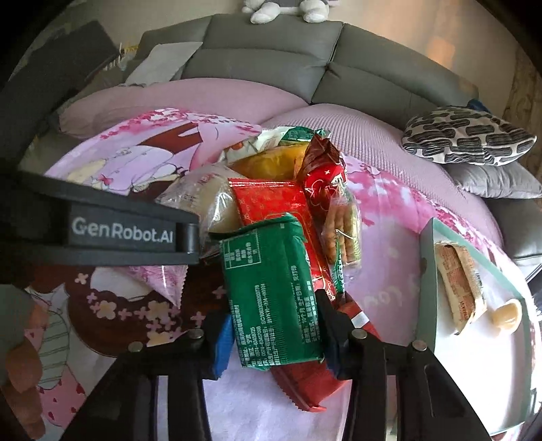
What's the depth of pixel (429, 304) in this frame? 131 mm
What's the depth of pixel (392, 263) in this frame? 179 mm
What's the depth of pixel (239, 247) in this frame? 101 mm
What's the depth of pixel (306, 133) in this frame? 228 mm
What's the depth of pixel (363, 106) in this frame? 684 mm
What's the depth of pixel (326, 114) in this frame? 493 mm
